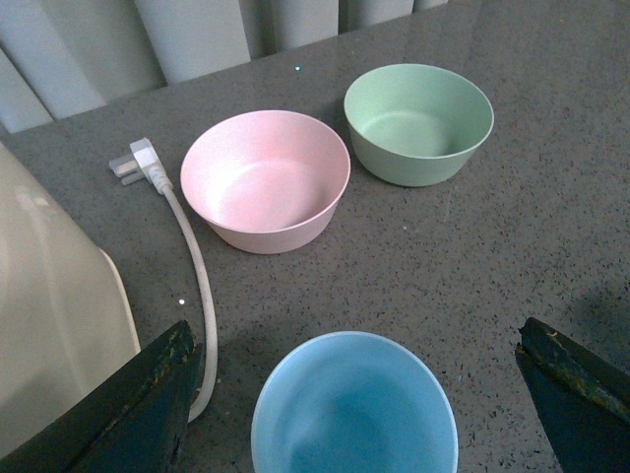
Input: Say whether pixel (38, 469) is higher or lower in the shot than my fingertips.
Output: lower
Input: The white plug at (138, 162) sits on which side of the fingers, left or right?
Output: left
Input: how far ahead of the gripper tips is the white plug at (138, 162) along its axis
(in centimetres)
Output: 22.5
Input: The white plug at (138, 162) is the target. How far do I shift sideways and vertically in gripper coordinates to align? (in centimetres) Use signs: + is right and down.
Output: [-14.9, 3.1]
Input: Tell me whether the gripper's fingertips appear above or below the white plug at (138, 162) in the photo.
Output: below
